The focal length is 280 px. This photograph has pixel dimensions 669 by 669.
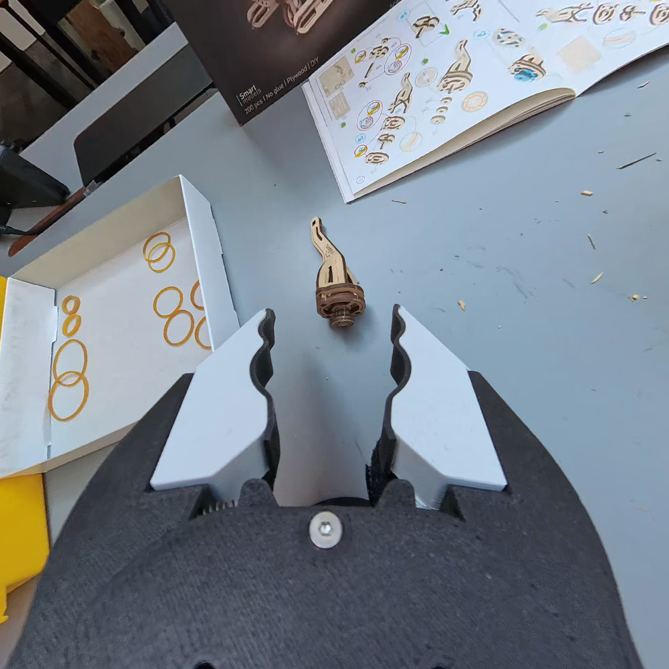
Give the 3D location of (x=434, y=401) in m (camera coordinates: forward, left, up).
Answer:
(0.081, -0.029, -0.019)

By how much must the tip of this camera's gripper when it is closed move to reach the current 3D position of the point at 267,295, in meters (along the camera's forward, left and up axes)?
(0.050, 0.048, 0.013)

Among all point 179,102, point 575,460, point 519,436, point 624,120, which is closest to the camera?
point 519,436

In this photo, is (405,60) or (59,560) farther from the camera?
(405,60)

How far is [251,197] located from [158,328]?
0.428ft

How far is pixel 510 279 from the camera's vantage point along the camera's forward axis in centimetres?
15.8

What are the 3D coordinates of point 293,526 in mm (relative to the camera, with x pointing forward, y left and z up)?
(51, 7, -35)

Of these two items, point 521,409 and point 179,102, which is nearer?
point 521,409

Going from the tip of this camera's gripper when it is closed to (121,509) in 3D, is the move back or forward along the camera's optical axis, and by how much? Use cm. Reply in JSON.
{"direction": "back", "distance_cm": 9.6}

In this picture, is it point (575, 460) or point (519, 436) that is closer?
point (519, 436)

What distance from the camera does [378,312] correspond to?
0.574ft

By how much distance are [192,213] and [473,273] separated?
7.70 inches

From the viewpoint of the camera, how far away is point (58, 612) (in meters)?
0.04

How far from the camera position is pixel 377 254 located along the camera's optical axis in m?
0.19

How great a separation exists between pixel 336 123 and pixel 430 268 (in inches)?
5.84

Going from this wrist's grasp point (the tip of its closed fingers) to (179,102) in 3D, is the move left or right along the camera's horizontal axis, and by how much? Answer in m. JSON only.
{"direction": "left", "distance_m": 0.165}

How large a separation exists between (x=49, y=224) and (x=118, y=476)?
40.0 cm

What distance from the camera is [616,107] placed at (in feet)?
0.55

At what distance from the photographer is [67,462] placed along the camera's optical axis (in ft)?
0.68

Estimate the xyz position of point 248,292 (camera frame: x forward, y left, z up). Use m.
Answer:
(0.208, 0.064, 0.031)

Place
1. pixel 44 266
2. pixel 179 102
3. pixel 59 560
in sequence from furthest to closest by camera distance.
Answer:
pixel 179 102, pixel 44 266, pixel 59 560

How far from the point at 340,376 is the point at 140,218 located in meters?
0.22

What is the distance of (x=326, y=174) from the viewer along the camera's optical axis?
21.7 cm

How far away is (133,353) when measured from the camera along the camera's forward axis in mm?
222

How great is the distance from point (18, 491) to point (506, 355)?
1.087 feet

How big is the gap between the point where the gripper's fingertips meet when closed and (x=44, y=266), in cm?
27.5

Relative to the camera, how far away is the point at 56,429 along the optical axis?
8.83 inches
